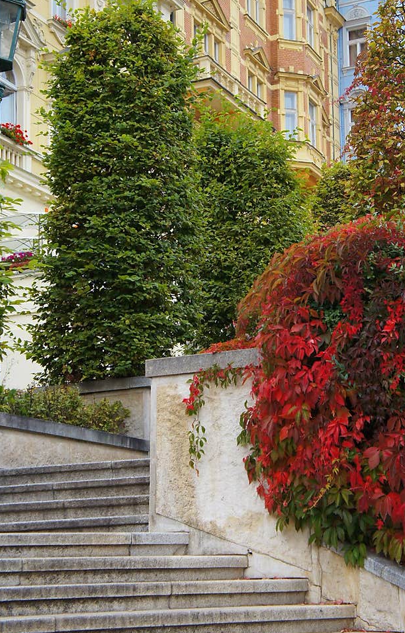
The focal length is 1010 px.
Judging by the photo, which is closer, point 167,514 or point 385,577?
point 385,577

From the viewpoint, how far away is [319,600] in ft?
22.5

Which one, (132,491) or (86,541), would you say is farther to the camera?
(132,491)

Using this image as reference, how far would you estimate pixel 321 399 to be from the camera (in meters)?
6.73

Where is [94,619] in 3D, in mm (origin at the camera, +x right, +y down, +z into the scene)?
(-609, 1706, 5776)

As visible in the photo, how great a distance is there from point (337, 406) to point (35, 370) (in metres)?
11.6

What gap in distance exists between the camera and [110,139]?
45.6ft

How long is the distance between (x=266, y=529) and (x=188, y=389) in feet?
4.10

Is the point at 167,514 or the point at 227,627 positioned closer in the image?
the point at 227,627

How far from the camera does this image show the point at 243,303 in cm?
776

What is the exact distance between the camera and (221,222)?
60.6ft

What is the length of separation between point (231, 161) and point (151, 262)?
18.9 ft

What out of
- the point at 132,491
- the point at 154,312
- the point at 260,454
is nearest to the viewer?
the point at 260,454

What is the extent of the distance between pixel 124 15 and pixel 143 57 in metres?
0.81

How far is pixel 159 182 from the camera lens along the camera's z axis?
13792mm

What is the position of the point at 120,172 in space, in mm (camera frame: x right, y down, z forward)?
(-1127, -1980, 13936)

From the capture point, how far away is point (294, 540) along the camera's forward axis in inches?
280

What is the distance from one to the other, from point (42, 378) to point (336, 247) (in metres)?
8.00

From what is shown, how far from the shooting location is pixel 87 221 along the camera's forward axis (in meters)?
13.8

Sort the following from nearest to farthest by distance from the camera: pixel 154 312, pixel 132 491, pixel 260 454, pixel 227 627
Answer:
1. pixel 227 627
2. pixel 260 454
3. pixel 132 491
4. pixel 154 312

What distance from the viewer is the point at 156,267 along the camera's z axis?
13.7 m

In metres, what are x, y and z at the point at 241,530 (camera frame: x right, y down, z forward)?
(0.28, 1.55, 7.39)

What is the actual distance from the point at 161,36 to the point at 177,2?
17258mm
